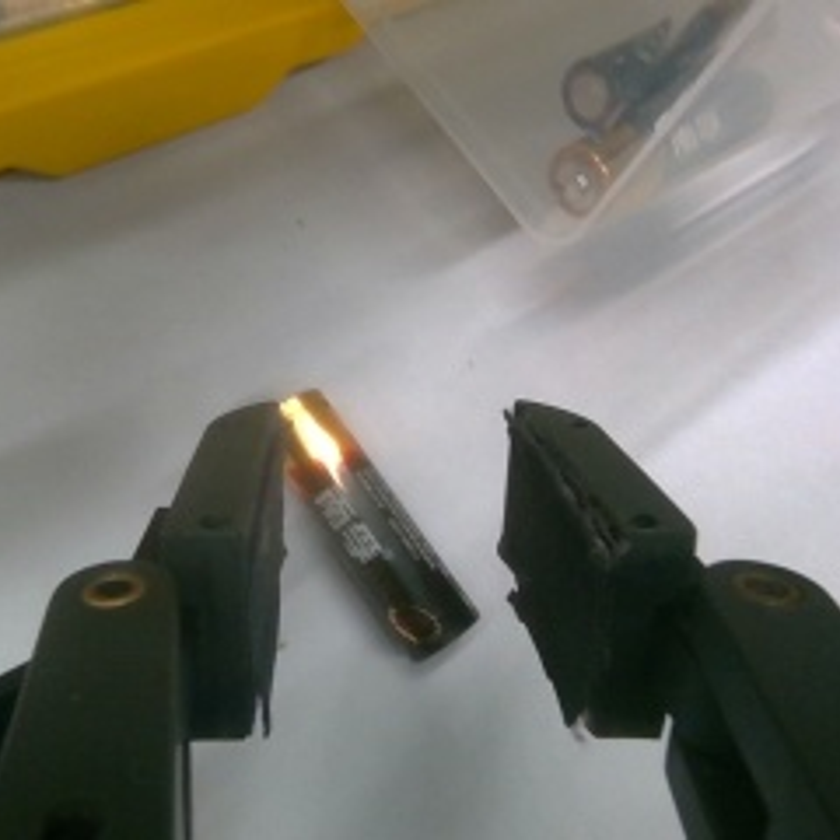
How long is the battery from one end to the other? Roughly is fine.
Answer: About 49 mm
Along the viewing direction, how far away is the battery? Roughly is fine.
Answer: About 126 mm
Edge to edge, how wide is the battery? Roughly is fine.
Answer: About 13 mm
